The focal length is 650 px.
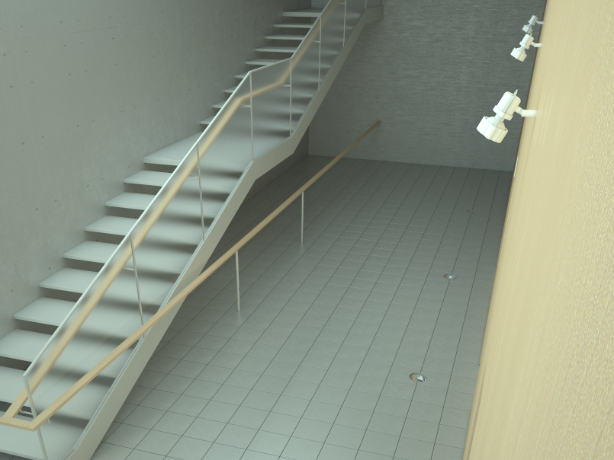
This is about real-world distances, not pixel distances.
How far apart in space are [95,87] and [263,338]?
3.41 m

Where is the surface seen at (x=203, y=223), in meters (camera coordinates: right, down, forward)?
(-1.14, -0.06, 7.35)

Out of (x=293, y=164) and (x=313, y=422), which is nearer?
(x=313, y=422)

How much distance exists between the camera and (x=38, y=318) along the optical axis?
21.6 feet

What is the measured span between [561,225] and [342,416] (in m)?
5.72

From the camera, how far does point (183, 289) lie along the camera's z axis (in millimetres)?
6952

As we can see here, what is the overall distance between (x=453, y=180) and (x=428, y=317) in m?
6.77

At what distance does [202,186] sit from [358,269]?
3210 mm

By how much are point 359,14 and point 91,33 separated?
6.50 meters

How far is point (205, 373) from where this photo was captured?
683 cm

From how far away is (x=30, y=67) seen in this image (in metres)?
6.92

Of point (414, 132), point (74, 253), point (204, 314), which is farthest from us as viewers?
point (414, 132)

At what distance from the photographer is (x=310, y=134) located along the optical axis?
16.3m

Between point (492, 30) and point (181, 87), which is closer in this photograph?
point (181, 87)

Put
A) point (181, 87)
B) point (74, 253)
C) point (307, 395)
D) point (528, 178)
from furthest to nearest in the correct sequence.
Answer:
point (181, 87), point (74, 253), point (307, 395), point (528, 178)

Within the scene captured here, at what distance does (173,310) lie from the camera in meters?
6.76

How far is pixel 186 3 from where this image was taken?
10.0 m

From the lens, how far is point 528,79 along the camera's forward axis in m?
14.6

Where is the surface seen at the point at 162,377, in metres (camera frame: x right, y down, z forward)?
(-1.54, 1.54, 6.74)

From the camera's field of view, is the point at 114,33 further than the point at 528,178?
Yes

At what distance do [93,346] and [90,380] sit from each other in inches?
14.7

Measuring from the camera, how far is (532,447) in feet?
1.67

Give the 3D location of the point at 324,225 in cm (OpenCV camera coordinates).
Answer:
(30, -4, 1155)
